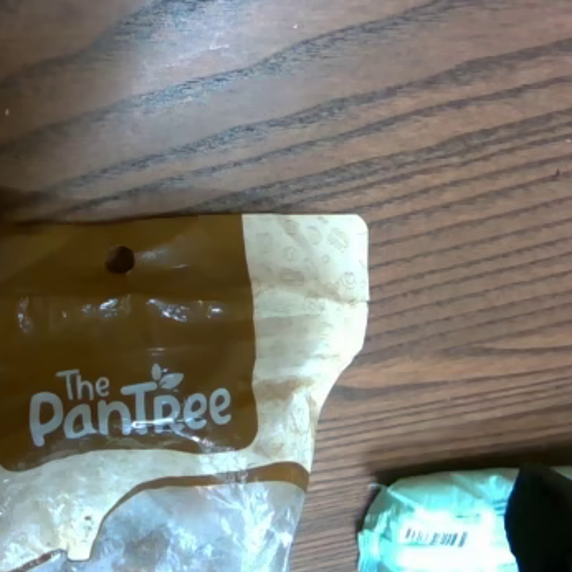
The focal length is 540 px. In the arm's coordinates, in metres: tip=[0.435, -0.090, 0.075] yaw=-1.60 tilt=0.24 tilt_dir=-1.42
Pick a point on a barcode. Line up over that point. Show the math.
Barcode: at (424, 538)
Going straight down, the gripper lands at: (190, 345)
Gap right in the picture ≈ 0.096 m
Gap up in the picture ≈ -0.110 m
Picture right, in the arm's axes = (cos(yaw), sin(yaw)) = (cos(-1.60), sin(-1.60)) = (-0.029, -1.000)
Picture up, in the arm's axes = (-sin(yaw), cos(yaw)) = (1.000, -0.029)
Move = gap right * picture right + gap up * picture up = 0.096 * (-0.029, -1.000) + (-0.110) * (1.000, -0.029) = (-0.113, -0.093) m
New position = tip + move = (0.435, -0.090) + (-0.113, -0.093) = (0.322, -0.183) m
Length of the move = sqrt((-0.113)^2 + (-0.093)^2) = 0.146 m
Lined up to begin with (within 0.02 m)? 0.146 >= 0.02, so no
